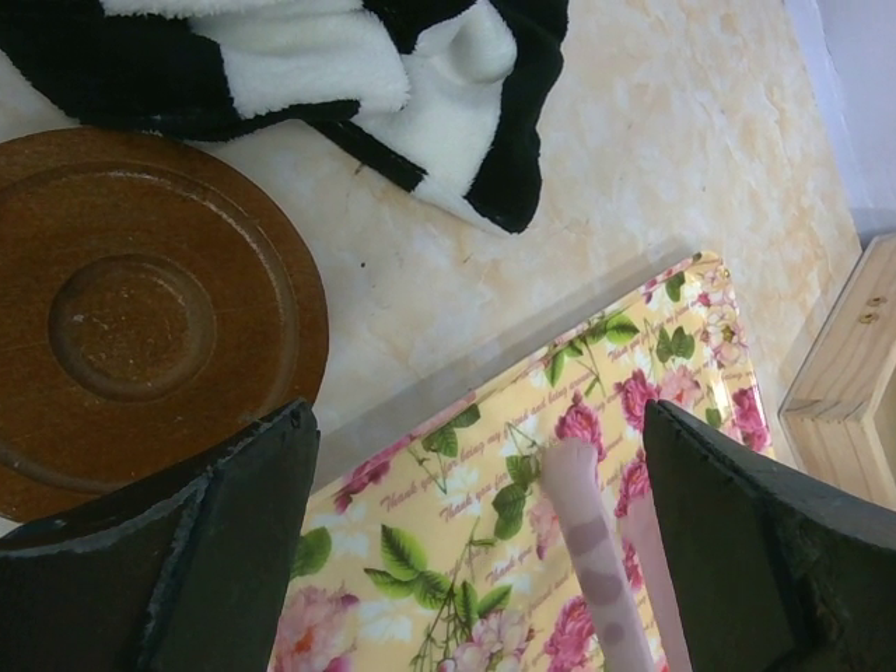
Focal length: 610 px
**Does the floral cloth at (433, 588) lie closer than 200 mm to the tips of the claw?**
yes

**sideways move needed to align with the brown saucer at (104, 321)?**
10.2 cm left

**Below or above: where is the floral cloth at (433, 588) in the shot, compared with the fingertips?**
below

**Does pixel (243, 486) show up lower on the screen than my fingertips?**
yes

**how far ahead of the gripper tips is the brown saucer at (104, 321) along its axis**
2.7 cm

